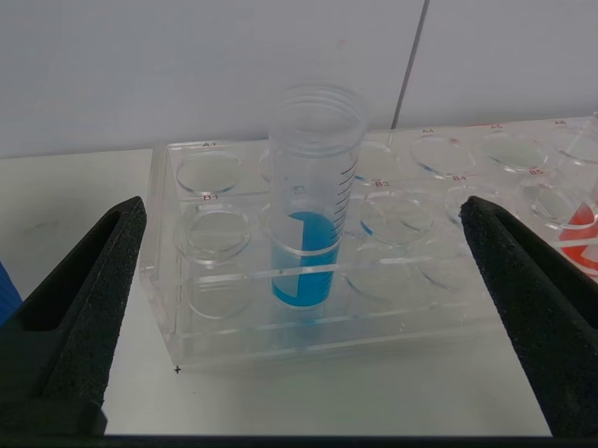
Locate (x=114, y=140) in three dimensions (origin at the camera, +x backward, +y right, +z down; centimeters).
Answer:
(-29.4, -14.0, -6.3)

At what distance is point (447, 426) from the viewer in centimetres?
19.1

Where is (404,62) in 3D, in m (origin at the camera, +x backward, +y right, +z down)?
(-0.299, 0.077, -0.119)

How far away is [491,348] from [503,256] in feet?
0.476

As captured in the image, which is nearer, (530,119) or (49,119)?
(49,119)

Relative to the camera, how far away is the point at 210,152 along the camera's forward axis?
0.621ft

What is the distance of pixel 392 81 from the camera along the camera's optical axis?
0.309 m

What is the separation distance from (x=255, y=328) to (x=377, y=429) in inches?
2.92

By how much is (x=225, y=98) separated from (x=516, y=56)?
8.87 inches

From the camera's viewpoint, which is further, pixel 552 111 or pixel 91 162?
pixel 552 111

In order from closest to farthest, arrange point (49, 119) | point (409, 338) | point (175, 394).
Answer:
point (175, 394)
point (409, 338)
point (49, 119)

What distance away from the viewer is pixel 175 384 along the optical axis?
7.73 inches

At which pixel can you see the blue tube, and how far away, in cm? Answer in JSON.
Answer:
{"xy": [313, 205], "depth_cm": 13.4}

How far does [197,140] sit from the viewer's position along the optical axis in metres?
0.309

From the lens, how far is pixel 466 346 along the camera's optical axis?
0.220 metres

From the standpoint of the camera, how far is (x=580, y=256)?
0.675ft

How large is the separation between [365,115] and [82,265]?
0.277 metres

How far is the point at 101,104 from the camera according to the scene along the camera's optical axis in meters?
0.272
